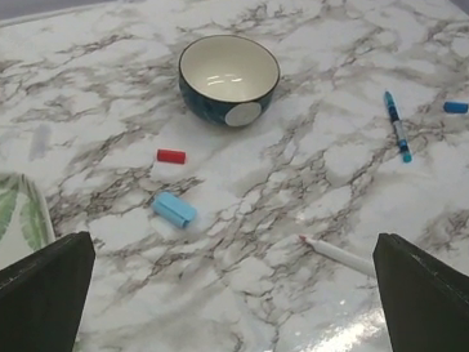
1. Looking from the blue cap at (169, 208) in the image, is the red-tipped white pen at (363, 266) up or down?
down
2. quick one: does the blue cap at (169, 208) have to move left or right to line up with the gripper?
right
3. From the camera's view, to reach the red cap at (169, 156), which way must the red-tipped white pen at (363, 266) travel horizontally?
left
